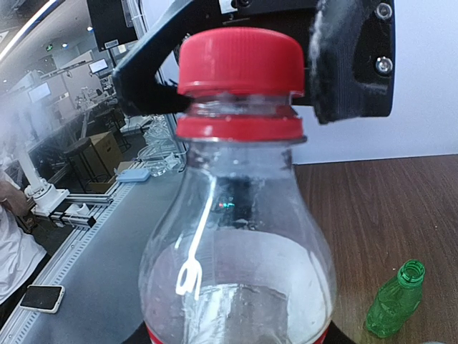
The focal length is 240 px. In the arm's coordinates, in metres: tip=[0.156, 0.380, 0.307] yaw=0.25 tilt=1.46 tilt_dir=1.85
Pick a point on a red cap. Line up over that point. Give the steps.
Red cap: pixel (234, 60)
Going straight down, the gripper lands at: (236, 300)
Gap right in the picture ≈ 0.017 m
Gap up in the picture ≈ 0.004 m
Picture right, in the arm's axes = (cos(yaw), sin(yaw)) = (cos(0.25), sin(0.25)) = (0.969, 0.247)
Picture up, in the arm's axes = (-sin(yaw), cos(yaw)) = (-0.247, 0.969)
Move = gap right · picture right + gap up · picture up = 0.017 · (0.969, 0.247) + 0.004 · (-0.247, 0.969) = (0.015, 0.008) m
New position = tip + move = (0.156, 0.380) + (0.015, 0.008) = (0.171, 0.388) m
Distance to move = √(0.015² + 0.008²) = 0.017 m
Lined up before the move (within 0.02 m)? 0.017 < 0.02, so yes
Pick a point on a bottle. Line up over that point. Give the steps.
Bottle: pixel (398, 299)
Going straight down, the gripper lands at: (236, 300)
Gap right in the picture ≈ 0.155 m
Gap up in the picture ≈ 0.052 m
Picture right, in the arm's axes = (cos(yaw), sin(yaw)) = (cos(0.25), sin(0.25)) = (0.969, 0.247)
Picture up, in the arm's axes = (-sin(yaw), cos(yaw)) = (-0.247, 0.969)
Move = gap right · picture right + gap up · picture up = 0.155 · (0.969, 0.247) + 0.052 · (-0.247, 0.969) = (0.137, 0.089) m
New position = tip + move = (0.156, 0.380) + (0.137, 0.089) = (0.293, 0.469) m
Distance to move = √(0.137² + 0.089²) = 0.163 m
Lined up before the move (within 0.02 m)? 0.163 ≥ 0.02, so no
